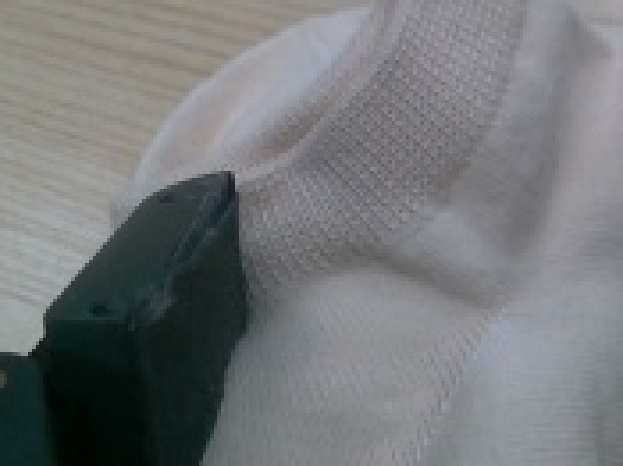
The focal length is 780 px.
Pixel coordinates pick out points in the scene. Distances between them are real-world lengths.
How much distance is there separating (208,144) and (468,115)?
0.126ft

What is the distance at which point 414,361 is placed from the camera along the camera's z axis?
0.295 ft

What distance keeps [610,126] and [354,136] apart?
0.04m

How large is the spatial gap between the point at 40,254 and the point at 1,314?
0.035ft

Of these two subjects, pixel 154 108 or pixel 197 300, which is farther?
pixel 154 108

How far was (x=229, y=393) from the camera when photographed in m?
0.09

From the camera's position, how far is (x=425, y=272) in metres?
0.10

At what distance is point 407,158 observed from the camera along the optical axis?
9.6 centimetres

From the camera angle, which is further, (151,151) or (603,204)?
(151,151)

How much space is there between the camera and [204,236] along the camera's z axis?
8.3 centimetres

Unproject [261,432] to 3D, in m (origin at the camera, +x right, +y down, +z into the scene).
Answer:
(-0.005, 0.022, 0.090)

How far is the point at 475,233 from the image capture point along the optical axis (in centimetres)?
9.4

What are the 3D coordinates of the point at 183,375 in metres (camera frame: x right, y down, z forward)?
(-0.012, 0.014, 0.077)

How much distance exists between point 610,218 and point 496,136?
0.02 m

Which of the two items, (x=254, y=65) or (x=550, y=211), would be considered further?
(x=254, y=65)

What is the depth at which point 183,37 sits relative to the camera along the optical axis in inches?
5.64

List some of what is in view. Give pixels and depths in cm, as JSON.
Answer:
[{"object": "pale pink sock", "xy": [510, 297], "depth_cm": 9.2}]

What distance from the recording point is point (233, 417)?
0.09 m
